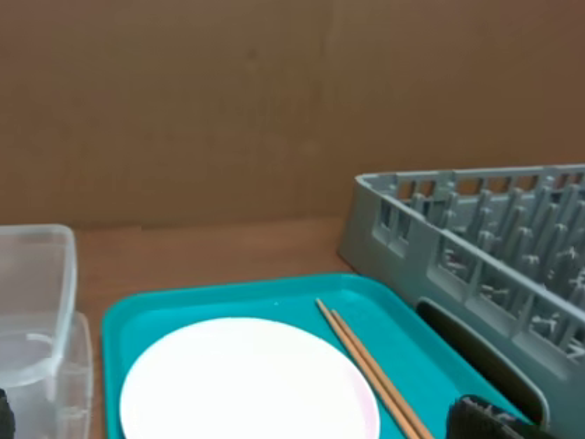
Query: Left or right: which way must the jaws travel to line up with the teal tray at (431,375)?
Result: Relative to the end effector, the teal tray at (431,375) falls on the right.
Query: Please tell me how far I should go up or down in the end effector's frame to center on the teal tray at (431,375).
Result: The up/down offset of the teal tray at (431,375) from the tool axis, in the gripper frame, is 19.9 centimetres down.
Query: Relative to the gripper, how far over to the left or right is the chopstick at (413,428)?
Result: The horizontal offset in the image from the tool tip to the chopstick at (413,428) is 13.7 centimetres to the right.
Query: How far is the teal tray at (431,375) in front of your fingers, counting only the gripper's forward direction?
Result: For the fingertips to be even with the teal tray at (431,375), the arm must advance 23.9 centimetres.
